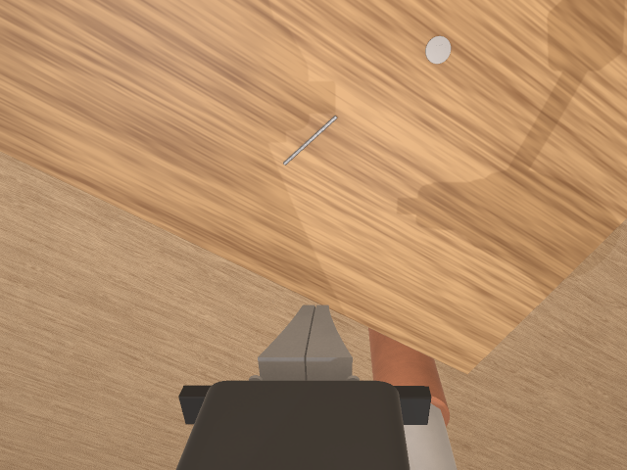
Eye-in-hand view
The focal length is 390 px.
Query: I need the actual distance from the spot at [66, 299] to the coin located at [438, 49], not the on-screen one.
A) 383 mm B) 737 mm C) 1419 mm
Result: C)
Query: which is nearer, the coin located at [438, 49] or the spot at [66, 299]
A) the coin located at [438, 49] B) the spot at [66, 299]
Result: A)
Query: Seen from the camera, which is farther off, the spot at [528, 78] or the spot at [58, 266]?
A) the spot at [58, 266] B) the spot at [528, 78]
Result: A)
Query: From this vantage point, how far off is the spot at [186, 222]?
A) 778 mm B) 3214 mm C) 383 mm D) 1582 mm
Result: C)
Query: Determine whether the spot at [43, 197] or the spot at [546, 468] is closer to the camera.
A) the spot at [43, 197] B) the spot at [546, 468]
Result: A)
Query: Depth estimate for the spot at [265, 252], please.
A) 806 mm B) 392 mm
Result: B)
